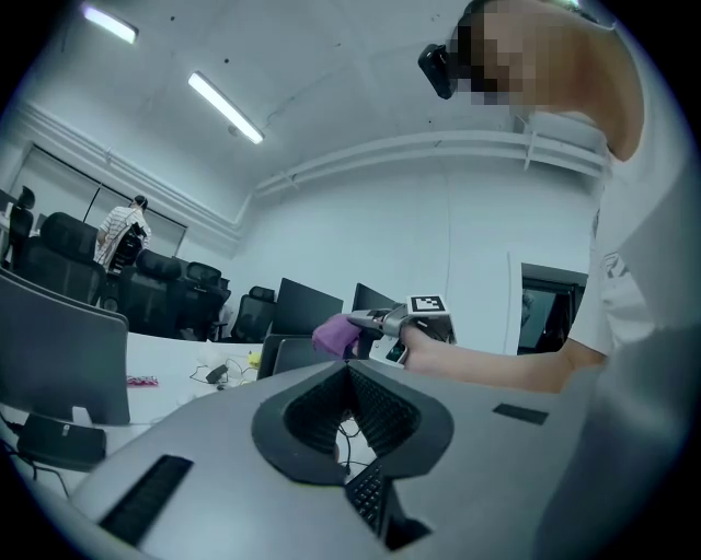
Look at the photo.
**In this picture, how far from the camera is the cloth at [334, 334] in m? Digits only.**
0.3

**From the camera, how far is pixel [439, 142] in m? Digits only.**
1.3

**distance the cloth at [334, 334] and pixel [282, 178]
(in m) Digits only.**
3.0

**What's the range from the camera to pixel [349, 343] in m? Digits only.**
0.3

**From where this photo was taken, how far away is pixel [226, 287] in m? Digits only.**
2.3

